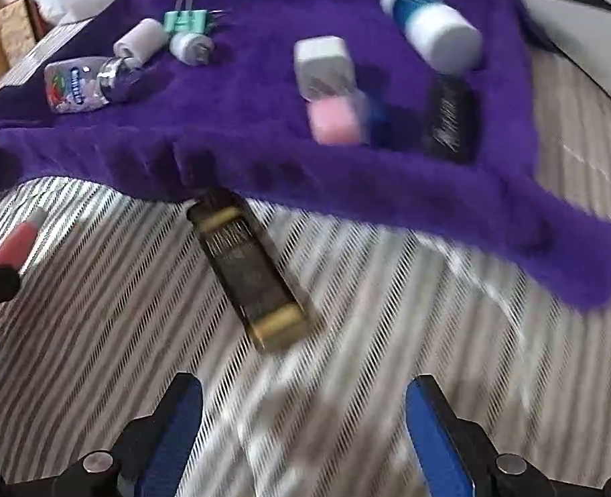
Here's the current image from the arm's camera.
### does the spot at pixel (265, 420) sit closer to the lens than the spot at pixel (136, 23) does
Yep

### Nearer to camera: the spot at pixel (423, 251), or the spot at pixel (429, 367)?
spot at pixel (429, 367)

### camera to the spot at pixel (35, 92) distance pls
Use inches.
10.0

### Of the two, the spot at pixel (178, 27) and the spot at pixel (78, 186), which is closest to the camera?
spot at pixel (78, 186)

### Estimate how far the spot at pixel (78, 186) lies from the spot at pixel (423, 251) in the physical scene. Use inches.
7.9

